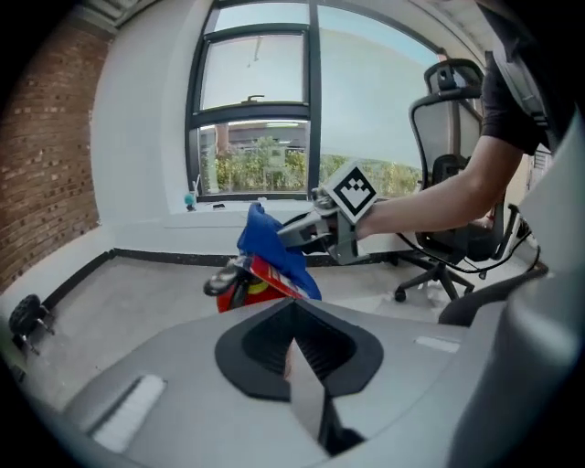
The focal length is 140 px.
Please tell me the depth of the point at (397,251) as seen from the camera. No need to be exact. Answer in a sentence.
Relative to the camera, the point at (397,251) sits at a depth of 887 millimeters.

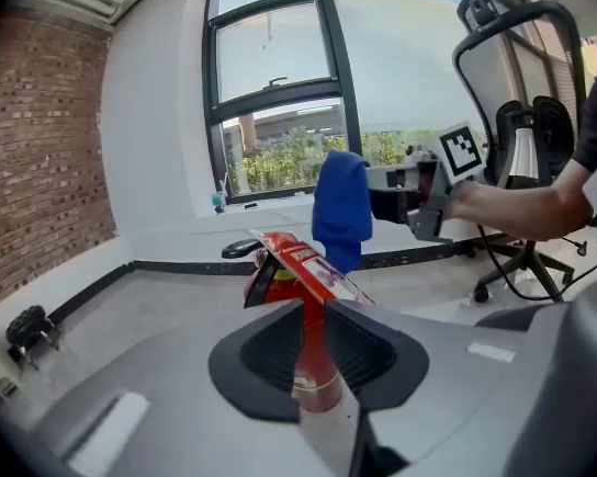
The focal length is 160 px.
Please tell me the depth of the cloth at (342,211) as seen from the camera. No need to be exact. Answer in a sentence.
Relative to the camera, the cloth at (342,211) sits at a depth of 196 millimeters.

